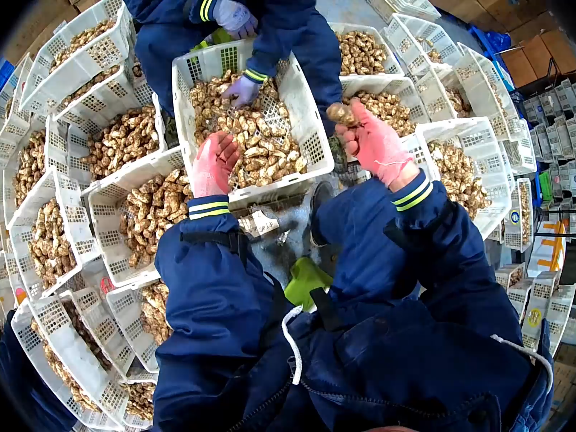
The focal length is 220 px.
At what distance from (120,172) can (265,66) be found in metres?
0.563

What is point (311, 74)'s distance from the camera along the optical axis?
1.877ft

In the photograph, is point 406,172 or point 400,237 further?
point 400,237

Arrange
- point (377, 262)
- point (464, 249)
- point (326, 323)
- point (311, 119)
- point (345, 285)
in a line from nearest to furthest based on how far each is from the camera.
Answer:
point (464, 249), point (326, 323), point (377, 262), point (345, 285), point (311, 119)

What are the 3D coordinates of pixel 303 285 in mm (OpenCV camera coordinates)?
(48, 224, 690)

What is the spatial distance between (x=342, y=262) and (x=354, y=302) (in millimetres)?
108

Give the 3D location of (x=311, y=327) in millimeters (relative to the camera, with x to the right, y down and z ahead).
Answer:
(43, 215, 386)

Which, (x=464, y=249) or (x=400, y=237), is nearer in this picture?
(x=464, y=249)

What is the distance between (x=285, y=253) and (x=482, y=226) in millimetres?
716

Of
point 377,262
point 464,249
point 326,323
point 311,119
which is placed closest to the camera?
point 464,249

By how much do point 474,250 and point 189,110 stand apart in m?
0.741

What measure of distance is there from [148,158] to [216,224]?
49.1 cm

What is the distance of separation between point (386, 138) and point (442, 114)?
75.2 cm

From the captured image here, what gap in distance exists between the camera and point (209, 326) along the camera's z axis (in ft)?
0.806

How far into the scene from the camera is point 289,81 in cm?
58.1

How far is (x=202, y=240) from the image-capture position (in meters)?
0.303

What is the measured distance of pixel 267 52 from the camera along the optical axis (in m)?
0.466

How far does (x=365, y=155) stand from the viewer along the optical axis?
0.329 metres

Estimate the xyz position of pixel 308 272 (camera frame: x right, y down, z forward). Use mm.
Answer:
(68, 191, 728)

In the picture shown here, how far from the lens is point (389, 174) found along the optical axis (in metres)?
0.292

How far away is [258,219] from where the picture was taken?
818 millimetres

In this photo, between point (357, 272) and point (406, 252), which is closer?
point (406, 252)

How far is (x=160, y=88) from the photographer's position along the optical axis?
55.2cm
